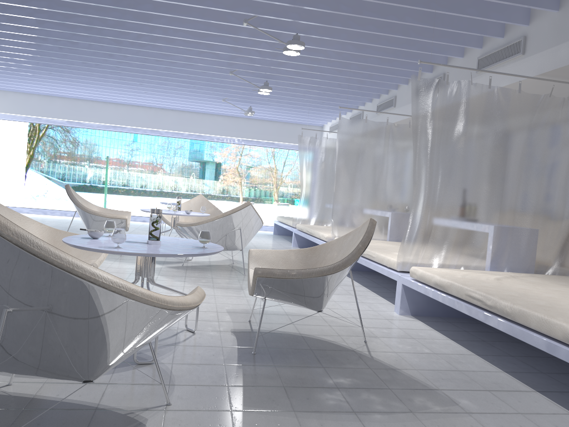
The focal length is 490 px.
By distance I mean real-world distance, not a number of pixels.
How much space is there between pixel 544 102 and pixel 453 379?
2652 millimetres

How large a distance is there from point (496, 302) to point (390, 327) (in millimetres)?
931

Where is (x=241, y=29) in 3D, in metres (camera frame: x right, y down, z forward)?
(-0.44, -1.92, 5.13)

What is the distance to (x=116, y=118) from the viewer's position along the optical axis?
10.3 meters

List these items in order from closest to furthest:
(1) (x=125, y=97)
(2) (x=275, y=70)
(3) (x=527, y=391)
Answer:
(3) (x=527, y=391), (2) (x=275, y=70), (1) (x=125, y=97)

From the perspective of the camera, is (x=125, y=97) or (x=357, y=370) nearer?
(x=357, y=370)

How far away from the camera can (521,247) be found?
4068 millimetres

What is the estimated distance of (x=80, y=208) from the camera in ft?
17.8

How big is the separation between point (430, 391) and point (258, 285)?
97cm

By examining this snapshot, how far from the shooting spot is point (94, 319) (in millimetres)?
1422

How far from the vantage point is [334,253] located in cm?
314

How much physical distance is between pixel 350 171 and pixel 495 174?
2279mm

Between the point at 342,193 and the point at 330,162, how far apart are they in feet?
7.58

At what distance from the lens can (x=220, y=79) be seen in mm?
7522

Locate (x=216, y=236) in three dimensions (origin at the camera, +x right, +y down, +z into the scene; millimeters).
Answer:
(-699, 237, 5059)

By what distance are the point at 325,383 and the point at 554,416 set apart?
0.99 metres

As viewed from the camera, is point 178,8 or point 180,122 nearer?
point 178,8

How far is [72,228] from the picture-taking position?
8.15 meters

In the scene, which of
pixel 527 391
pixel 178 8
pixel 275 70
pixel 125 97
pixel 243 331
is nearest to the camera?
pixel 527 391

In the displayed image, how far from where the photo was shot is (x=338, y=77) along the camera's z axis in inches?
266

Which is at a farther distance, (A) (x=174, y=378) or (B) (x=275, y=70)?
(B) (x=275, y=70)

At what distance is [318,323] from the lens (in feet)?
11.0

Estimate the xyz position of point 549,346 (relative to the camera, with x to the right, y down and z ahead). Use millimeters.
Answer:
(1192, 599, 2218)
